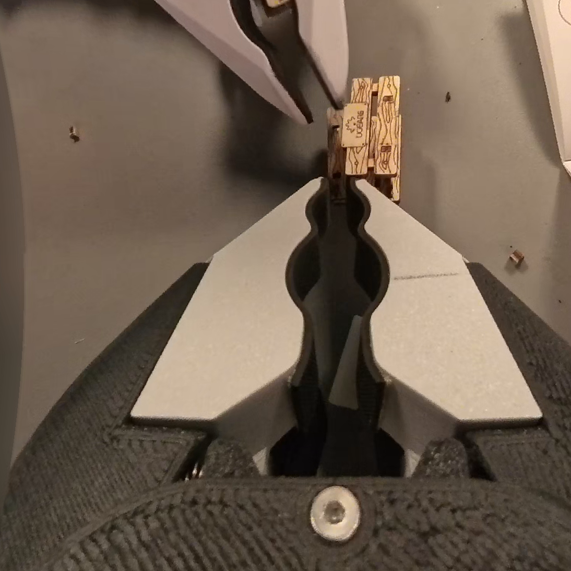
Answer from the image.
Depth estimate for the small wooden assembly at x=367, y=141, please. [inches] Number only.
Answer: 4.9
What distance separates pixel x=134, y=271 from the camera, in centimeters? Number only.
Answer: 18.3
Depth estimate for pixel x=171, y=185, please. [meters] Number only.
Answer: 0.185
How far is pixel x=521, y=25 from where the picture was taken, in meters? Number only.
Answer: 0.137
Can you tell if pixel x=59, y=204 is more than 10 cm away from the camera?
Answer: yes
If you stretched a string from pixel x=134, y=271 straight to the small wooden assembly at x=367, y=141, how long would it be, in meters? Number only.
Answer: 0.111
